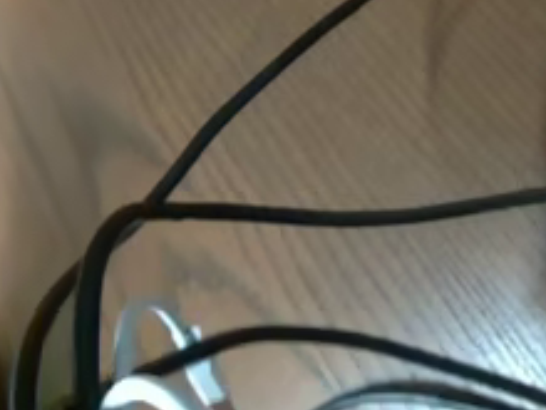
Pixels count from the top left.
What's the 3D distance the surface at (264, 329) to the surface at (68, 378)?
0.135 m
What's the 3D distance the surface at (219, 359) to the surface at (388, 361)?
0.082 m
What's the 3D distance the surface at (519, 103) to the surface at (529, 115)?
0.005 m
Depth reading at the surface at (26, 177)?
0.431 m
